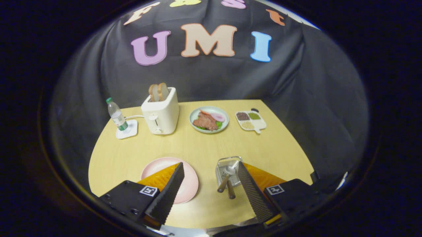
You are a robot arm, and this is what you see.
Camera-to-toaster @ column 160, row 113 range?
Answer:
37.4cm.
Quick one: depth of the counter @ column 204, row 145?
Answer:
44.7cm.
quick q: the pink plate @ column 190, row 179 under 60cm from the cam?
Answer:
Yes.
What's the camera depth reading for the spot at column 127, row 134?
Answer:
41.8cm.
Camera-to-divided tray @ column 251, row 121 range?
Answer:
57.7cm.
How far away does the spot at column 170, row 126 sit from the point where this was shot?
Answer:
44.3cm.
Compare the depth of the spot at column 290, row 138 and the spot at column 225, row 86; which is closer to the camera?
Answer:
The spot at column 290, row 138.
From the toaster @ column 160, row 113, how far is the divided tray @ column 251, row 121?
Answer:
46.0cm.
